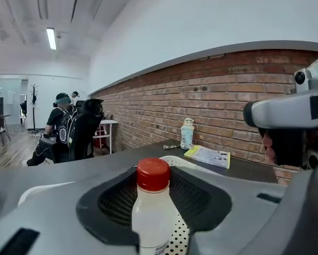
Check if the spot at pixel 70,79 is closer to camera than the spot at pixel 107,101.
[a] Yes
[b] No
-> [b] No
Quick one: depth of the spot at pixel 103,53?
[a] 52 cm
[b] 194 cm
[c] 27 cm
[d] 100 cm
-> [b] 194 cm
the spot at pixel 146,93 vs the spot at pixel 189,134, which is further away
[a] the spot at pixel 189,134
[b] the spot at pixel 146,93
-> [b] the spot at pixel 146,93
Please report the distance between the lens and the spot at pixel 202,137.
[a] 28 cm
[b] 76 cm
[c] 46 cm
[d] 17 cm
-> [b] 76 cm
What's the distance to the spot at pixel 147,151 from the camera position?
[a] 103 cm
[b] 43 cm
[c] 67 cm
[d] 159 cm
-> [c] 67 cm
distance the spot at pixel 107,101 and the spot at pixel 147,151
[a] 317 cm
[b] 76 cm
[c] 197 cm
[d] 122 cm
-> [c] 197 cm
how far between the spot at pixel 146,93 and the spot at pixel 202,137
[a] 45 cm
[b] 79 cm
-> [b] 79 cm
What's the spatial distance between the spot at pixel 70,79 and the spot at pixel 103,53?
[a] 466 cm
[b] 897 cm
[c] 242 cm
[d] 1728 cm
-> [c] 242 cm
